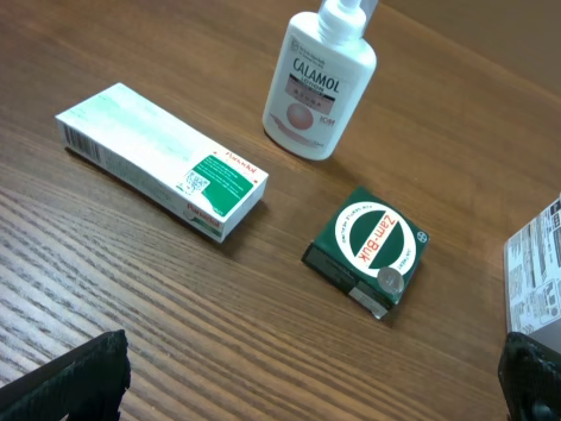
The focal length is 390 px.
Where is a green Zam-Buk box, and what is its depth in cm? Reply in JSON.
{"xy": [365, 250], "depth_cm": 24.0}
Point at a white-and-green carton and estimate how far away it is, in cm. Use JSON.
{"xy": [119, 130], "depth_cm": 23.2}
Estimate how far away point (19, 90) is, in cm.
25.7
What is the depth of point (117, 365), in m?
0.090
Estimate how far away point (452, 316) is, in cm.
26.3
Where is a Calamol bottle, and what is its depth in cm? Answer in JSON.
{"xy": [328, 58], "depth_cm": 23.9}
